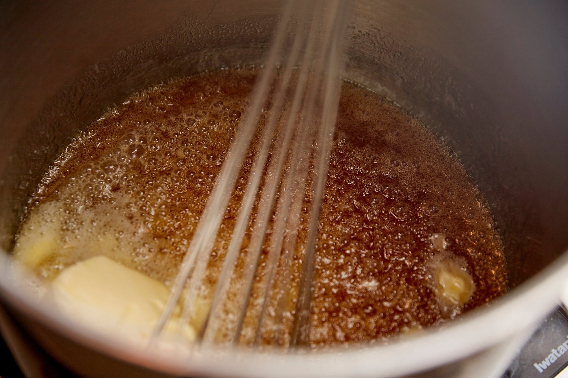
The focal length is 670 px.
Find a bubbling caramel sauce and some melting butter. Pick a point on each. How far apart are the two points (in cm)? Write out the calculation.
Bubbling caramel sauce: at (364, 216), depth ≈ 28.4 cm
Melting butter: at (115, 300), depth ≈ 23.7 cm
Gap in the image plane ≈ 9.8 cm
Depth gap = 28.4 − 23.7 = 4.7 cm
Straight-line distance = √(gap in the image plane² + depth gap²) = √(9.8² + 4.7²) = 10.9 cm
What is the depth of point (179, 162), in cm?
29.3
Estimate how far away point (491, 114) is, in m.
0.29
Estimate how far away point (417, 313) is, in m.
0.26
